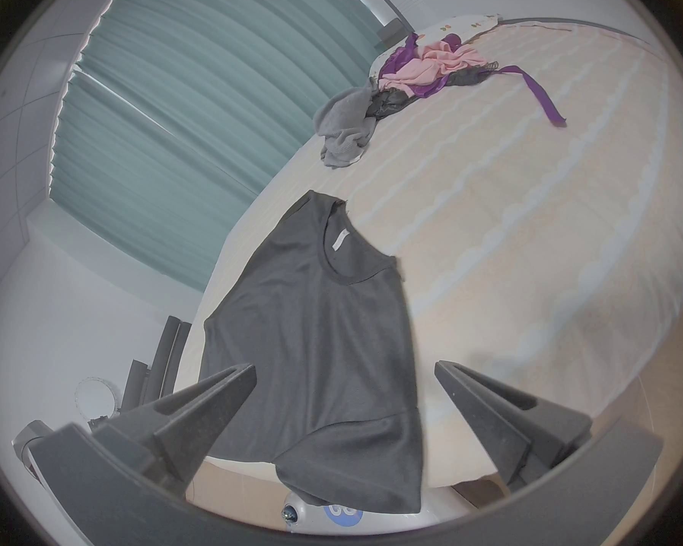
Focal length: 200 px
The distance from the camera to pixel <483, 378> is 2.6 in.
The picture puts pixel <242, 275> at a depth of 19.9 in.
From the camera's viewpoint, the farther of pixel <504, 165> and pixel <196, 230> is pixel <196, 230>.
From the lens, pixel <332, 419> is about 5.9 in away.
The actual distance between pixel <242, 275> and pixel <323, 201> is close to 12.3 in.
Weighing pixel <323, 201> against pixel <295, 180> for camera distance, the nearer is pixel <323, 201>.
